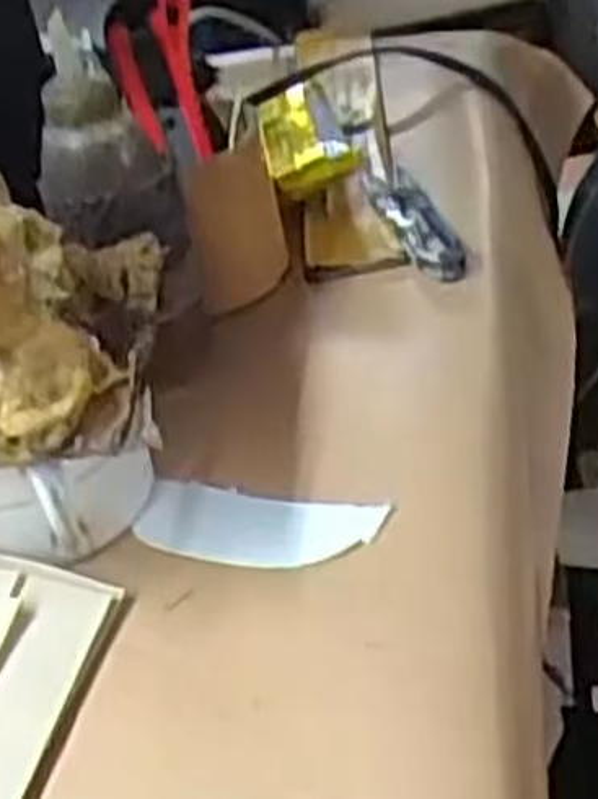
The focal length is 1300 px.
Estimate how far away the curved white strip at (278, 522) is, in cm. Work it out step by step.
Opposite edges: (139, 516), (371, 542)
Real span ~ 8.3 cm
Span in pixels = sqrt((371 - 139)**2 + (542 - 516)**2) = 233 px
Depth = focal length * real span / span in pixels = 1300 * 8.3 / 233 = 46.3 cm
